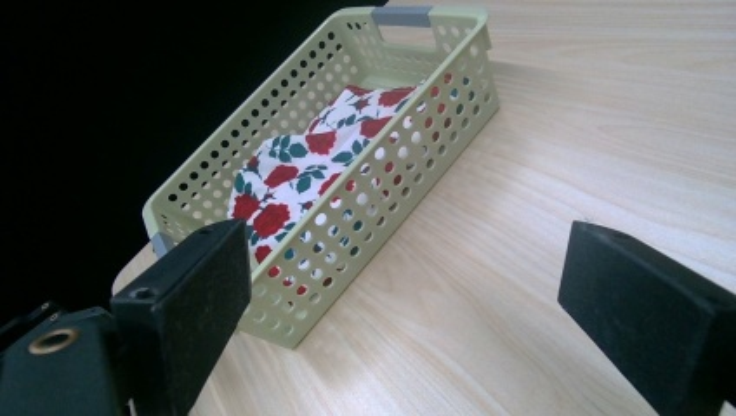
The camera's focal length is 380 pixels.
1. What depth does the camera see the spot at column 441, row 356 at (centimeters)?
23.3 centimeters.
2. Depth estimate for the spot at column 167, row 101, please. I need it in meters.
0.553 meters.
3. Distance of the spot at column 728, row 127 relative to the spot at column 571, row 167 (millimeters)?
86 millimeters.
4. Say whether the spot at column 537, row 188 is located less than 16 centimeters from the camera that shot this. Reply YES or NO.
NO.
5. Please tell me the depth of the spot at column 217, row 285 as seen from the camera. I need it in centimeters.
7.9 centimeters.
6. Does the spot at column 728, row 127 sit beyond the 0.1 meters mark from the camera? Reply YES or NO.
YES.
